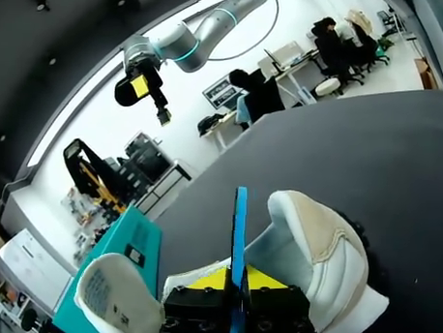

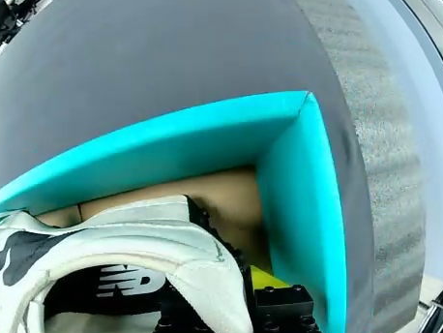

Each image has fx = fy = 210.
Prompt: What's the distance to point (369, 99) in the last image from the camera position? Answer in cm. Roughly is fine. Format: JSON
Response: {"value_cm": 20}

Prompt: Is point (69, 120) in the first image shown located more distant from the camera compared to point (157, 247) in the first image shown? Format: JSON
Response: {"value": true}

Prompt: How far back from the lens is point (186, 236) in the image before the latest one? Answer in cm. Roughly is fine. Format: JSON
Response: {"value_cm": 48}

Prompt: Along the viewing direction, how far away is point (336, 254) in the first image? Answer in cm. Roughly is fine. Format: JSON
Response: {"value_cm": 8}

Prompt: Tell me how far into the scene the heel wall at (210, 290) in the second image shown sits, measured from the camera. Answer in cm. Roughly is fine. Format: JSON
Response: {"value_cm": 7}

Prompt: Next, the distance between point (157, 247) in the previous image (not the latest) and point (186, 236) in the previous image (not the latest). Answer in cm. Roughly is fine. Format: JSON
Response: {"value_cm": 13}

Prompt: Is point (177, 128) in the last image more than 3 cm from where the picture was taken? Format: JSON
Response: {"value": true}

